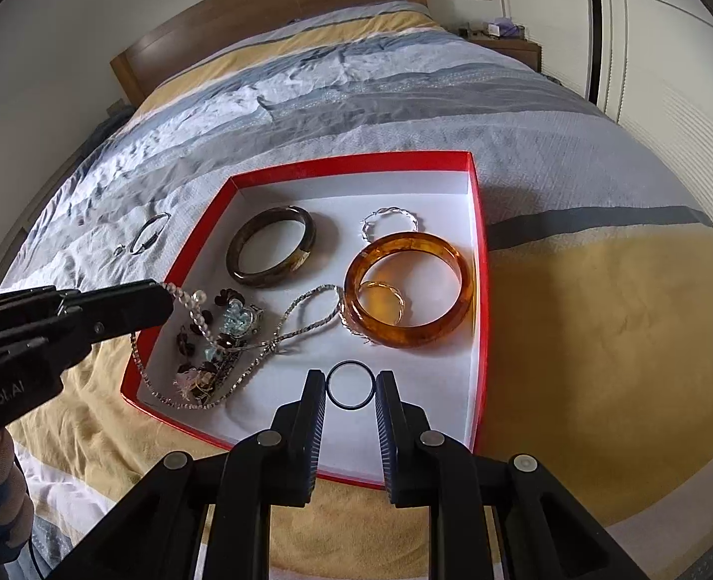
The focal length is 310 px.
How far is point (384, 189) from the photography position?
230 mm

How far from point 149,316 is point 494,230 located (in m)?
0.20

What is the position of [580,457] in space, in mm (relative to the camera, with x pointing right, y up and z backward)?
(107, -78, -101)

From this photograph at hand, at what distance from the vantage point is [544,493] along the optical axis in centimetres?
5.2

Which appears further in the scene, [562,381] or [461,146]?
[461,146]

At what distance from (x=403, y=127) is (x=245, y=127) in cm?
28.5

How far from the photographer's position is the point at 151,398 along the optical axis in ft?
0.54

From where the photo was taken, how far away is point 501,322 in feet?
0.50

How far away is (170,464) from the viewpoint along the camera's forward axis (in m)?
0.06

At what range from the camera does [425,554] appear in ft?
0.32

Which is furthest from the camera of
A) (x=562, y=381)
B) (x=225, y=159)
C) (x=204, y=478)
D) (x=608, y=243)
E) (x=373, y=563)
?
(x=225, y=159)

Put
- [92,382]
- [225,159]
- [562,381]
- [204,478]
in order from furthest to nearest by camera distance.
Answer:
[225,159] > [92,382] > [562,381] > [204,478]

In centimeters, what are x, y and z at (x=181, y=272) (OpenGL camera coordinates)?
(-13.0, 1.4, -20.3)

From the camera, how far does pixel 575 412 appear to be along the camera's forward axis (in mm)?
114

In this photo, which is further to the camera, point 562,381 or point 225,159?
point 225,159

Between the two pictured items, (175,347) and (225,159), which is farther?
(225,159)

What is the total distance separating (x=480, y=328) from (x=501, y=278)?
0.163ft

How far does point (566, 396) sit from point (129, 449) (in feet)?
0.90

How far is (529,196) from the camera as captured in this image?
19.8cm

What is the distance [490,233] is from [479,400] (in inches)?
4.80

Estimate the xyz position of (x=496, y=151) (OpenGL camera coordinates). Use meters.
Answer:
(0.127, 0.127, -0.239)

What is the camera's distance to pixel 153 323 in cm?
11.4

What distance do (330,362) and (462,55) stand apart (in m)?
0.69
